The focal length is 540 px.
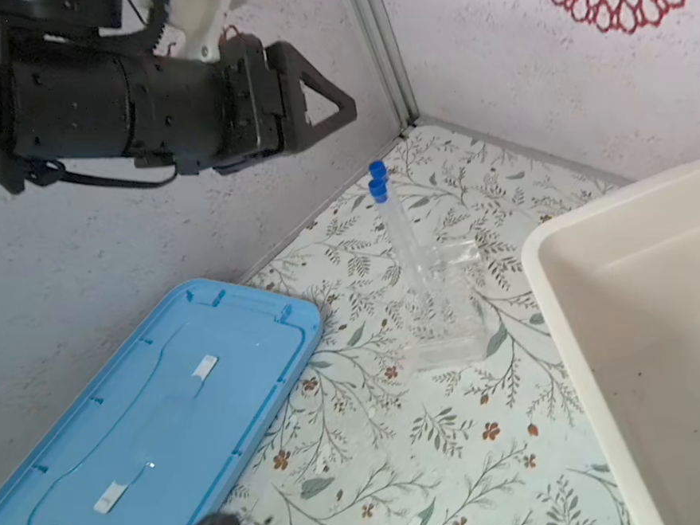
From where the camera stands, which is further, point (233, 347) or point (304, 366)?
point (233, 347)

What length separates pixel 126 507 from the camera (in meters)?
0.600

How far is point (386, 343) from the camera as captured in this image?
1.963ft

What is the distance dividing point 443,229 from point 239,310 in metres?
0.266

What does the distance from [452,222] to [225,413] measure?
12.67 inches

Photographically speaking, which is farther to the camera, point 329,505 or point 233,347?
point 233,347

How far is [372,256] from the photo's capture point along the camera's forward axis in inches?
27.32

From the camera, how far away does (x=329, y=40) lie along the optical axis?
79.7 centimetres

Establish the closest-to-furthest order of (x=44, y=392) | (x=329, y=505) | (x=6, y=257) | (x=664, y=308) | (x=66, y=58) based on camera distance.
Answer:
(x=66, y=58), (x=664, y=308), (x=329, y=505), (x=6, y=257), (x=44, y=392)

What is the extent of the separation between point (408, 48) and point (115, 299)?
0.500 metres

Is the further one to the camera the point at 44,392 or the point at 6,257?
the point at 44,392

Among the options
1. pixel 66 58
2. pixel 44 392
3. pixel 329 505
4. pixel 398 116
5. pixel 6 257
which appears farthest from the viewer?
pixel 398 116

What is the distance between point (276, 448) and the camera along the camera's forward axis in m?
0.574

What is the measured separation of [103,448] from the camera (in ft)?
2.172

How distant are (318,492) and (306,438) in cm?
5.7

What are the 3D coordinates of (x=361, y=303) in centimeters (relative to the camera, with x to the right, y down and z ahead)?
(1.9, 4.4, 65.2)

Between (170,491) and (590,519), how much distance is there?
0.398 metres

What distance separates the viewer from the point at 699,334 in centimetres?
43.9

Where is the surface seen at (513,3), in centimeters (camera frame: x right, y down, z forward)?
(19.1, -28.8, 59.5)

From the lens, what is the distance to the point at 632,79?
1.736 feet

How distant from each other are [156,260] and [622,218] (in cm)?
58.9

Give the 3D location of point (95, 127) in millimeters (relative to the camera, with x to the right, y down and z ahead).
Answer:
(-123, -65, 318)

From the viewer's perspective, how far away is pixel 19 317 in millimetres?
704
